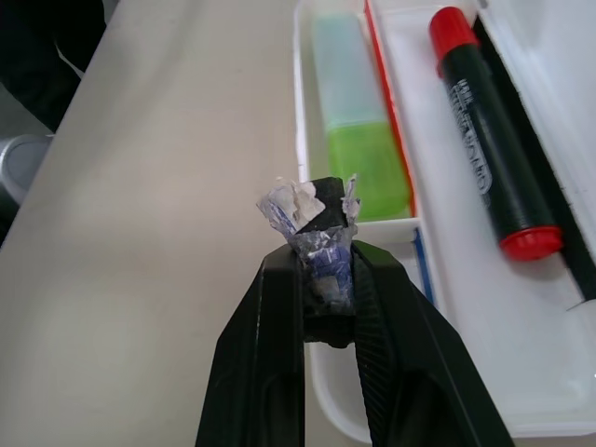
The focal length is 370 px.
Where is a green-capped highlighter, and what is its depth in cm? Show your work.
Position in the image: (360, 143)
Edge pixels: (324, 128), (384, 109)
Span in the image = √((384 - 324)² + (128 - 109)²) = 63 px
Physical span ≈ 2.7 cm
Depth = focal length · physical span / span in the image = 370 · 2.7 / 63 = 15.9 cm
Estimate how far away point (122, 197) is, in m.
0.173
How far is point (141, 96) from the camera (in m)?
0.203
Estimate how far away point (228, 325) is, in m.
0.069
